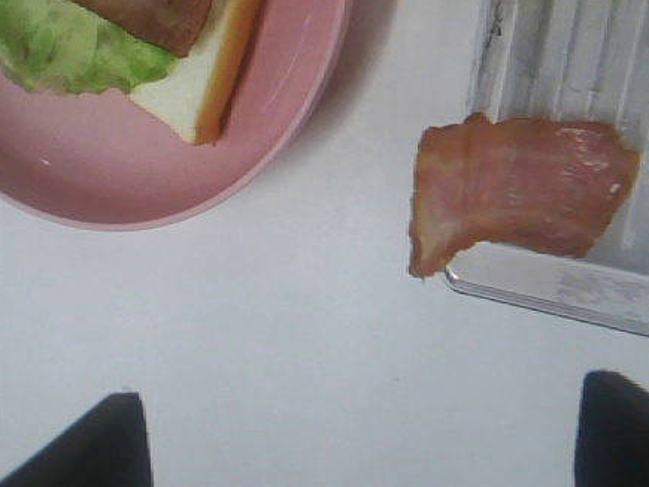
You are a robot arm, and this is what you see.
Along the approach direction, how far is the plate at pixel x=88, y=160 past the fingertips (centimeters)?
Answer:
20.7 cm from the fingertips.
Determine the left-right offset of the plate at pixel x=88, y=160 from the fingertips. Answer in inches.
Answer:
About 4.1 in left, I think.
